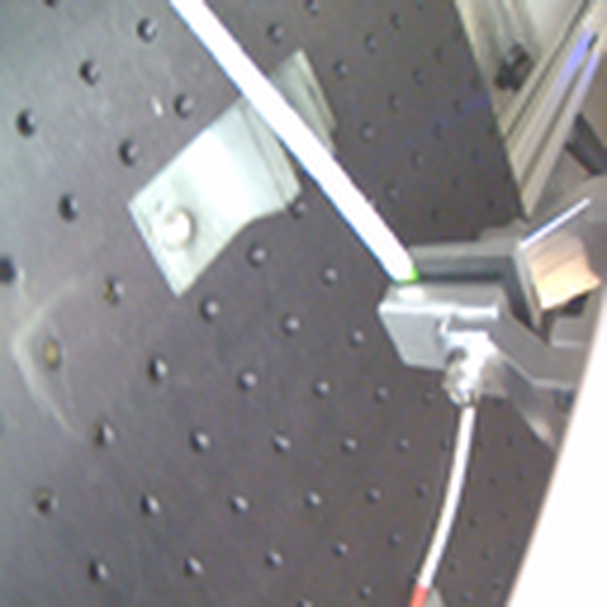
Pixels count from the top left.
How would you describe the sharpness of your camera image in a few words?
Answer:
Soft and slightly blurry
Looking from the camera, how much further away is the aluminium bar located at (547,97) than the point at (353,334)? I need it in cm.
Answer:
15.2 cm.
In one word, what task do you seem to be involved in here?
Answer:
Assembly
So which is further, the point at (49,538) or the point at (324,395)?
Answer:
The point at (324,395).
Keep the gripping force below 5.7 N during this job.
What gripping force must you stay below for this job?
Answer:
You must stay below 5.7 N.
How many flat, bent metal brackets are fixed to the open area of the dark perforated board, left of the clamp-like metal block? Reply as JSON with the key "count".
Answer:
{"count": 1}
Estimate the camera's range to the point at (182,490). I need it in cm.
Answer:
16.9 cm.
